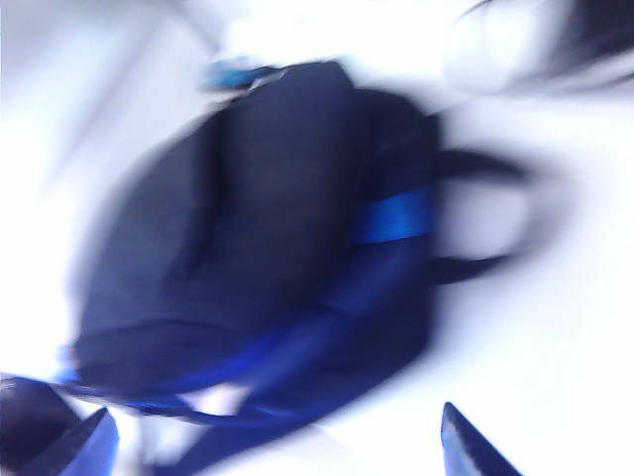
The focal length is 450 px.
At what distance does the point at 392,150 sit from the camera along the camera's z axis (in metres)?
0.339

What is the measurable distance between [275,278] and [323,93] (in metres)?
0.160

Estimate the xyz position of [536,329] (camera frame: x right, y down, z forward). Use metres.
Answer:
(0.137, 0.060, 0.291)

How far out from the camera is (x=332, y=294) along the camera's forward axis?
304 millimetres

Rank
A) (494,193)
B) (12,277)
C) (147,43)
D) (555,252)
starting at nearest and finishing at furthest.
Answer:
(555,252) < (494,193) < (12,277) < (147,43)

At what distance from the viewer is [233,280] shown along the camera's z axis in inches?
13.08

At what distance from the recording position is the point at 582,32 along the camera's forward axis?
34.3 centimetres

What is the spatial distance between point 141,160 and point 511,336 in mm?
634

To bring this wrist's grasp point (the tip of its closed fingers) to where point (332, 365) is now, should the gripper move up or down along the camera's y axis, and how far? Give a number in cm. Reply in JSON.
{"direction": "down", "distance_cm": 5.1}

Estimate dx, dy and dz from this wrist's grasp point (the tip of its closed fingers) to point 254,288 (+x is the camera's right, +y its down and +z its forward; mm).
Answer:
(-39, -1, 219)

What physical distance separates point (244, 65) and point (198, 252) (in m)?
0.412

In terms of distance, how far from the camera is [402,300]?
0.311 meters

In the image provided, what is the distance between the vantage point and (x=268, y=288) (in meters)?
0.306

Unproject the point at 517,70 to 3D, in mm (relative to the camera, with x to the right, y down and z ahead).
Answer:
(166, -141, 385)

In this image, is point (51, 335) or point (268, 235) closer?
point (268, 235)

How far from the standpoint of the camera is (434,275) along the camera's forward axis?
13.00 inches

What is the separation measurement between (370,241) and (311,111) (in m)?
0.126

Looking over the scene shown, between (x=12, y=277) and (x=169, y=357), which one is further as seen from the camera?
(x=12, y=277)

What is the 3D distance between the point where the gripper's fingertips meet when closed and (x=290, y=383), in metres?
0.234

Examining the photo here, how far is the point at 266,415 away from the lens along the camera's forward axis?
1.113ft

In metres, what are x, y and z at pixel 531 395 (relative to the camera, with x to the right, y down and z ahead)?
(0.127, 0.096, 0.276)

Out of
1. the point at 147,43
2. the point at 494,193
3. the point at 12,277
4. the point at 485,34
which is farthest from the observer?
the point at 147,43

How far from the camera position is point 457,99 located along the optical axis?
41.3cm

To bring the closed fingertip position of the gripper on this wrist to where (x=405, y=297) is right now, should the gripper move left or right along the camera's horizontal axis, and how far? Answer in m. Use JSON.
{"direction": "right", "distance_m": 0.066}

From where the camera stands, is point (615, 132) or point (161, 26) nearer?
point (615, 132)

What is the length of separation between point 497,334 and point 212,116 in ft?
1.060

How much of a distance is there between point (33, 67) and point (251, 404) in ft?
1.926
